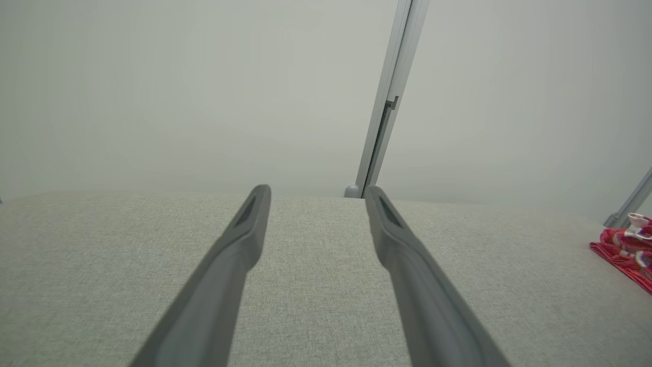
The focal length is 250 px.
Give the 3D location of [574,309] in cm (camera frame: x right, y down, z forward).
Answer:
(27.7, 14.7, 25.9)

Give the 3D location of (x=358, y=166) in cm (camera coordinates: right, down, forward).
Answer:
(9.5, -2.8, 70.5)

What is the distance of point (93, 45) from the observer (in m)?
0.492

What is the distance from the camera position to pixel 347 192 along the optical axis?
2.409 ft

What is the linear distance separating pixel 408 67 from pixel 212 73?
1.494 ft

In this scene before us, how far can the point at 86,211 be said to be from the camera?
0.310m

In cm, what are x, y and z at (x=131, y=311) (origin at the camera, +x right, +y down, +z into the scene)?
(-16.0, 11.2, 19.9)

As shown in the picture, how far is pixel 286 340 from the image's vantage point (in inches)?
7.68

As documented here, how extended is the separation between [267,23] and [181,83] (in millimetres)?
233

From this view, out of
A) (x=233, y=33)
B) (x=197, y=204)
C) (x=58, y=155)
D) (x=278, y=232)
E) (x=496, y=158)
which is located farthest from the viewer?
(x=496, y=158)

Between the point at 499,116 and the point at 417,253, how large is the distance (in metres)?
0.789

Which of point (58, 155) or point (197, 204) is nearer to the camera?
point (197, 204)

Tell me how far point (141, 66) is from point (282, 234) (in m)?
0.510

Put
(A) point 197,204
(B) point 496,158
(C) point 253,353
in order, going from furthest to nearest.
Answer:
(B) point 496,158
(A) point 197,204
(C) point 253,353

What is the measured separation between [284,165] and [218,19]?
359 millimetres

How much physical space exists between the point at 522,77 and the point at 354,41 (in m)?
0.467

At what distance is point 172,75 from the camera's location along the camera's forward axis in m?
0.540

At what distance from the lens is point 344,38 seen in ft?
1.801

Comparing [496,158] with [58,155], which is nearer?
[58,155]

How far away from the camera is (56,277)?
0.708 feet

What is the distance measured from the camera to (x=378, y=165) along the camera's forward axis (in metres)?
0.718

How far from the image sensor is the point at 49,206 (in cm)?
31.1

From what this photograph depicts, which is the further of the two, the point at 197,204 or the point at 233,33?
the point at 233,33
